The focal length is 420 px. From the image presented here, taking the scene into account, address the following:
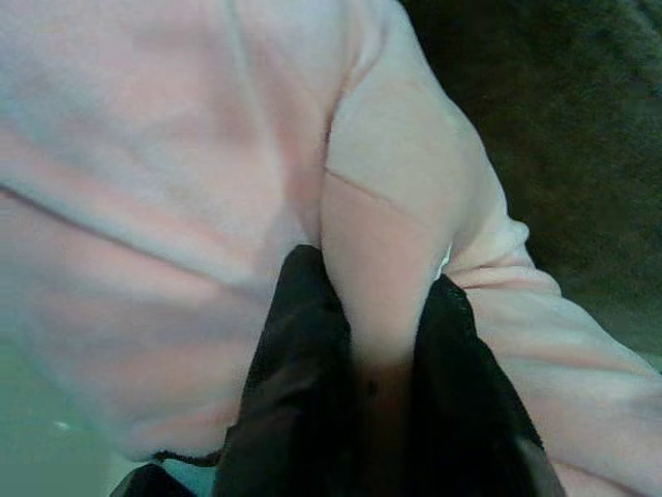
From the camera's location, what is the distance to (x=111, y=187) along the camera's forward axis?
8.7 centimetres

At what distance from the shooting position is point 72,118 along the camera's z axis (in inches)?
3.24

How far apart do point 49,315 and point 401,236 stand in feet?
0.249

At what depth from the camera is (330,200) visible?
8.2 cm

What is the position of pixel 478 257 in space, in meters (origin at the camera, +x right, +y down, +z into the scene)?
(0.042, 0.004, 0.119)

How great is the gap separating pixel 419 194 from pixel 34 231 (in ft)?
0.259

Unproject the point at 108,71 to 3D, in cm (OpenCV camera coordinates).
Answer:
(-4.3, -3.3, 8.1)

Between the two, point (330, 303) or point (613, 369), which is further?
point (613, 369)

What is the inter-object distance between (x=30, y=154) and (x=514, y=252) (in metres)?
0.126

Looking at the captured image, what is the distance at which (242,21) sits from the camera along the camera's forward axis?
86 mm

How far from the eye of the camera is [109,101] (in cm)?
8.2

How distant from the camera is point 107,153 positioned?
0.085 m

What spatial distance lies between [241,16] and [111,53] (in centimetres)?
2.7

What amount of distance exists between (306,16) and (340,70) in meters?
0.013

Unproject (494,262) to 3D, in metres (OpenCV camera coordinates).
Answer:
(0.049, 0.006, 0.124)

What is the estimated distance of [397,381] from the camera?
63 millimetres

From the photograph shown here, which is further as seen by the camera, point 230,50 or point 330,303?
point 230,50

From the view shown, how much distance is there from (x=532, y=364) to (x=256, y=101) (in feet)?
0.304

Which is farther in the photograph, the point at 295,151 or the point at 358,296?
the point at 295,151

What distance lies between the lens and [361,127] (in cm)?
8.4

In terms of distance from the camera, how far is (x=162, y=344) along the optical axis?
9.0 cm
